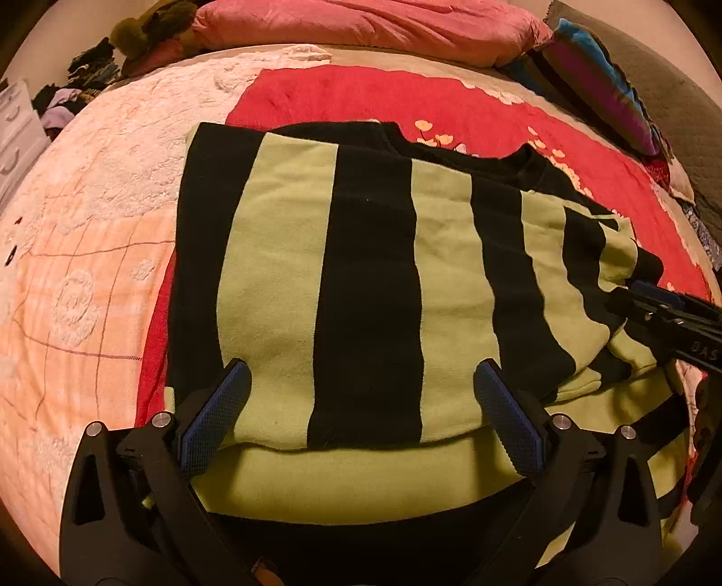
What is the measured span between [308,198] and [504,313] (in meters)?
0.11

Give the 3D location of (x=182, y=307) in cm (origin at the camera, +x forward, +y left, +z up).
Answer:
(10.3, 7.7, -0.9)

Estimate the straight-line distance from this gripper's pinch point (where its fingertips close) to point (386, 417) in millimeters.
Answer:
39

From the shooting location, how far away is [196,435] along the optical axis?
6.2 cm

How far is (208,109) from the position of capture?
24.3cm

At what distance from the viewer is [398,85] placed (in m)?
0.28

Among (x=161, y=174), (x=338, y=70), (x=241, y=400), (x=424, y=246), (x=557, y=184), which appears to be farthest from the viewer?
(x=338, y=70)

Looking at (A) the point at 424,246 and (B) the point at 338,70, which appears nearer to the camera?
(A) the point at 424,246

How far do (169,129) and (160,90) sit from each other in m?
0.23

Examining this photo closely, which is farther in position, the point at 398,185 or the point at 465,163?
the point at 465,163

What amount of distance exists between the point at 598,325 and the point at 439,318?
0.407ft

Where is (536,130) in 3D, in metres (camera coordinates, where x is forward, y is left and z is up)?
(0.285, -0.246, 0.220)

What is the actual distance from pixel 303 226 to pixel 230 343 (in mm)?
57

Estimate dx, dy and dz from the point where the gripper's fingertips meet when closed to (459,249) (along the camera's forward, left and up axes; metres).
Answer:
(0.007, -0.052, 0.054)

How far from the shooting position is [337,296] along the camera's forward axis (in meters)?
0.11

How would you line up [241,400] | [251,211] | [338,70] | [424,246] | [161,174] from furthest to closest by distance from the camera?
1. [338,70]
2. [161,174]
3. [424,246]
4. [251,211]
5. [241,400]

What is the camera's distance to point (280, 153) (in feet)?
0.42

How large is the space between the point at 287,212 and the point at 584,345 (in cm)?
17.6

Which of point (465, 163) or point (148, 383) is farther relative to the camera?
point (465, 163)

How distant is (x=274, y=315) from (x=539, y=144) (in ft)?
1.19

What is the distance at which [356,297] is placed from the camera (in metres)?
0.11

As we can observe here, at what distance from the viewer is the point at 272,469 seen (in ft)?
0.28

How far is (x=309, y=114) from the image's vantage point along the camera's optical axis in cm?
20.4

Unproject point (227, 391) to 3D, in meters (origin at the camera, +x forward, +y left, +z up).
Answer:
(0.083, 0.046, -0.036)

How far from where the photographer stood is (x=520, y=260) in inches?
5.80

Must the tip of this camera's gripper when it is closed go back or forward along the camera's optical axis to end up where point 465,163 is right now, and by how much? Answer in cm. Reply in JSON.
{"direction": "forward", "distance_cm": 6.8}

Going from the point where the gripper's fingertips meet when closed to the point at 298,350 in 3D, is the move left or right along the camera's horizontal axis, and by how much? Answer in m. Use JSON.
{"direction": "left", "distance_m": 0.023}
